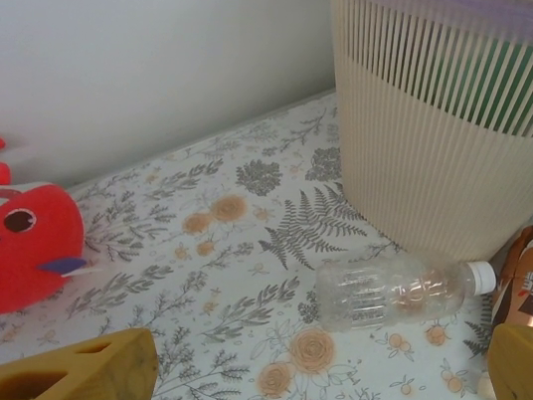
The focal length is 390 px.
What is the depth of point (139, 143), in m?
0.555
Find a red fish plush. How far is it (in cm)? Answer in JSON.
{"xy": [30, 240], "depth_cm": 34.8}
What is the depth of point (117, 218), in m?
0.462
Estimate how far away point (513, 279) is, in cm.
34.7
